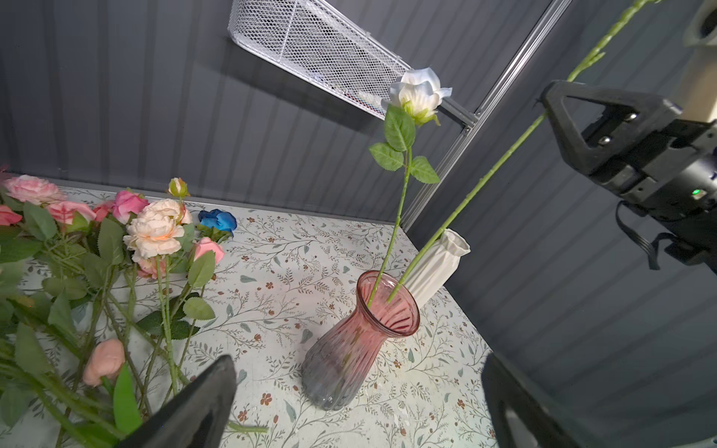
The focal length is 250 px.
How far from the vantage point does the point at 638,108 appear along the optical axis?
0.675 feet

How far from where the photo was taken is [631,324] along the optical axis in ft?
1.880

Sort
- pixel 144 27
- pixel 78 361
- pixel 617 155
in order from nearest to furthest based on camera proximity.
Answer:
pixel 617 155, pixel 78 361, pixel 144 27

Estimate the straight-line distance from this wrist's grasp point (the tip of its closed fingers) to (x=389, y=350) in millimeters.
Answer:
511

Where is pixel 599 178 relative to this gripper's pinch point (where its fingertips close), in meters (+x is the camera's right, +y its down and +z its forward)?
(0.215, -0.090, 0.130)

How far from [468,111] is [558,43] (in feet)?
0.904

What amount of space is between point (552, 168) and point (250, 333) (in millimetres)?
850

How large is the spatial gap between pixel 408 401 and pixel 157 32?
0.764 metres

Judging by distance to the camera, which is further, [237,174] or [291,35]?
[237,174]

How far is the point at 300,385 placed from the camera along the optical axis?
0.414 meters

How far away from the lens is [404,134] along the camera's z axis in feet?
1.131

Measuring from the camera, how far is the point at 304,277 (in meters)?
0.589

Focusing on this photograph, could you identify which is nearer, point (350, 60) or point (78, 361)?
point (78, 361)

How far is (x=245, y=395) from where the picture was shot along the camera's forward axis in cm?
36.8

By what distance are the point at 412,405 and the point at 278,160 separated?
2.002ft

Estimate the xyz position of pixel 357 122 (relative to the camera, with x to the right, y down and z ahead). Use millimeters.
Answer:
(-3, -264, 698)

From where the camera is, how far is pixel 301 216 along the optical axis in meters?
0.755

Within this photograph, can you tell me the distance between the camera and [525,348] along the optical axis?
2.399ft

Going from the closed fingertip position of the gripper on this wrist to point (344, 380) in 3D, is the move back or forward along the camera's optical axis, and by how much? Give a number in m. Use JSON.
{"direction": "forward", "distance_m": 0.269}

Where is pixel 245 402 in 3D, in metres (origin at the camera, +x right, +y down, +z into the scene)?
(-0.164, 0.241, 0.362)

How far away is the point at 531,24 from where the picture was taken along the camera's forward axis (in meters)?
0.741

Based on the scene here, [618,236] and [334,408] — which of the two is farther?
[618,236]

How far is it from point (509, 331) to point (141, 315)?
2.939 ft

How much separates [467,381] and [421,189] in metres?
0.643

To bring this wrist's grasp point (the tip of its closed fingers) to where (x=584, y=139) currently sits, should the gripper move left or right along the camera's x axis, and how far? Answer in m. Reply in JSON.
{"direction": "right", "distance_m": 0.214}

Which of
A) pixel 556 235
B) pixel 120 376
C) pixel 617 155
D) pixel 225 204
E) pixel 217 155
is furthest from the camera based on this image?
pixel 556 235

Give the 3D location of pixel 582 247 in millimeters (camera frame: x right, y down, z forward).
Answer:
(580, 55, 649)
